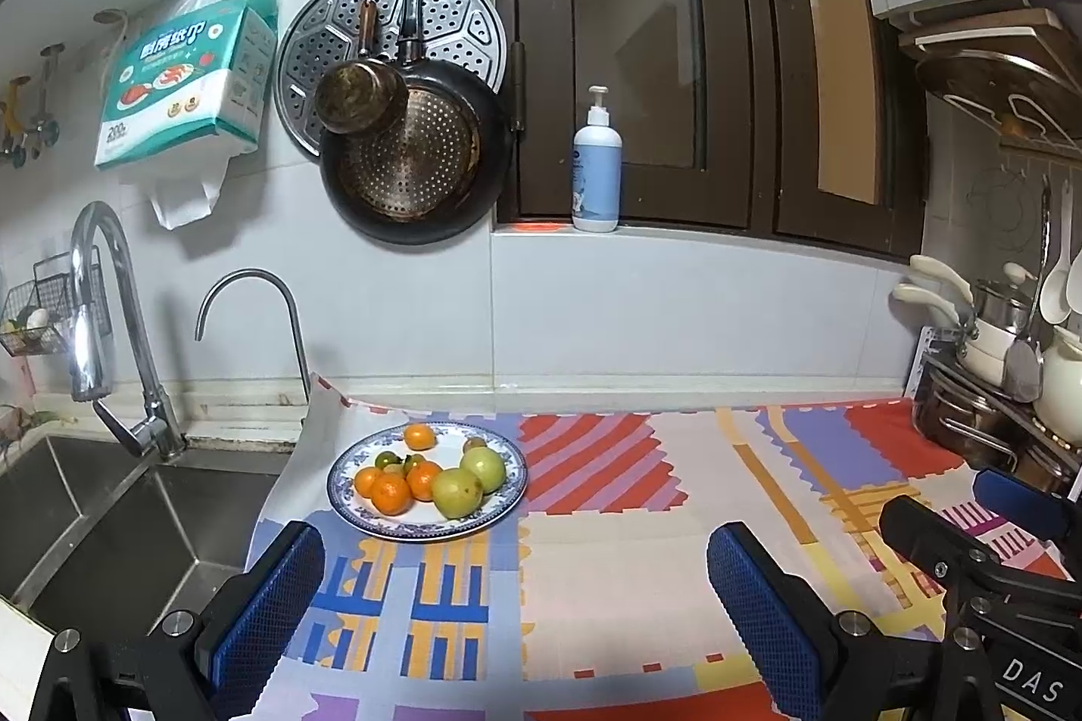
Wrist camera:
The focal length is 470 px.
Input: If this photo were printed on thin paper and held up to a light, would the small orange near (x=392, y=498) look to the right or left of the bottle near (x=598, y=147) when seen from the back?
Output: Right
Input: Starting a slow downward pan at the top of the picture, which would a viewer see before the other: the small orange near (x=392, y=498) or the bottle near (x=598, y=147)?
Output: The bottle
Input: To check whether a tray fits between them, you run a ruler from the small orange near (x=392, y=498) toward the bottle near (x=598, y=147). Which way in the picture does it point, left or right?
Output: Right
